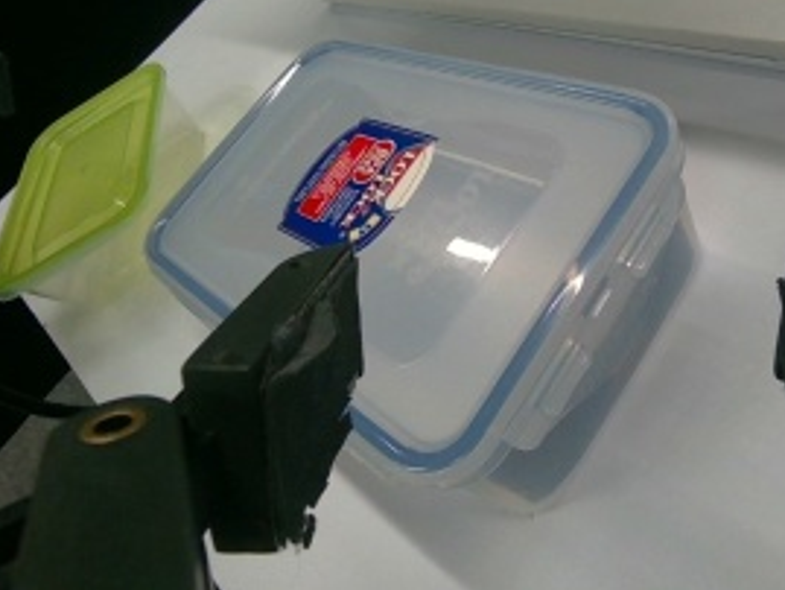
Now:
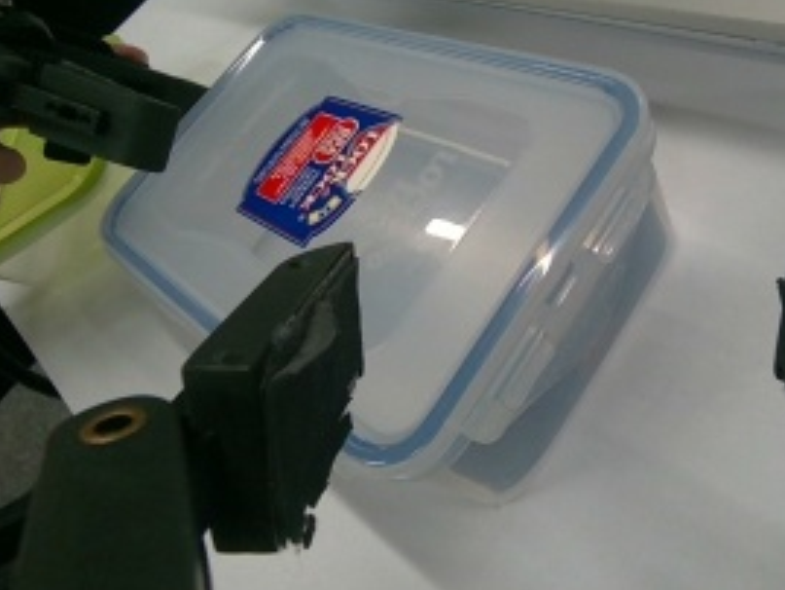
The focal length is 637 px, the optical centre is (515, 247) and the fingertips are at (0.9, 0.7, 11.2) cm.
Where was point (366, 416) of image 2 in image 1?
[409, 424]
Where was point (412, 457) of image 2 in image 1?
[454, 464]
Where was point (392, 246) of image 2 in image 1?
[431, 262]
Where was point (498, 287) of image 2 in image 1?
[535, 301]
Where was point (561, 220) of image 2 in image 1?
[595, 236]
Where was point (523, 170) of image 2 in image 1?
[556, 189]
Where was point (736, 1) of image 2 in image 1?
[759, 23]
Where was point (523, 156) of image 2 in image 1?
[556, 175]
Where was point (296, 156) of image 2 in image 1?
[334, 176]
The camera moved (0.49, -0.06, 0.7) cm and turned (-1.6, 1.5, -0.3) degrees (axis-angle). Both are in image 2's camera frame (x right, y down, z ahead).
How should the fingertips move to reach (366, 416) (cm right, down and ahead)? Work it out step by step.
Same point in image 1: (409, 424)
Lens distortion: small
Corrected for the turn = (409, 424) rotated by (1.6, -1.5, 0.3) degrees = (392, 405)
Shift in x = 392 - 366 = 26 px
Pixels from centre = 392 - 515 = -123 px
Depth = (focal length * move right - pixels from centre * move ahead) / shift = (637 * 0.49 - (-123) * 0.7) / 26 = (312.13 - (-86.1)) / 26 = 398.23 / 26 = 15.3 cm
Right of the camera = (x - centre x) * depth / focal length = (366 - 515) * 15.3 / 637 = -3.6 cm
Down from the camera = (y - centre y) * depth / focal length = (416 - 247) * 15.3 / 637 = 4.1 cm
From the fingertips = (right, down, depth) - fingertips = (-3.6, 4.1, 15.3) - (0.9, 0.7, 11.2) = (-4.5, 3.4, 4.1) cm
Between the fingers? no
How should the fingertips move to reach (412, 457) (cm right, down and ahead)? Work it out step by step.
Same point in image 1: (454, 464)
Lens distortion: small
Corrected for the turn = (454, 464) rotated by (1.6, -1.5, 0.3) degrees = (437, 445)
Shift in x = 437 - 412 = 25 px
Pixels from centre = 437 - 515 = -78 px
Depth = (focal length * move right - pixels from centre * move ahead) / shift = (637 * 0.49 - (-78) * 0.7) / 25 = (312.13 - (-54.6)) / 25 = 366.73 / 25 = 14.7 cm
Right of the camera = (x - centre x) * depth / focal length = (412 - 515) * 14.7 / 637 = -2.4 cm
Down from the camera = (y - centre y) * depth / focal length = (457 - 247) * 14.7 / 637 = 4.8 cm
From the fingertips = (right, down, depth) - fingertips = (-2.4, 4.8, 14.7) - (0.9, 0.7, 11.2) = (-3.3, 4.1, 3.5) cm
Between the fingers? no
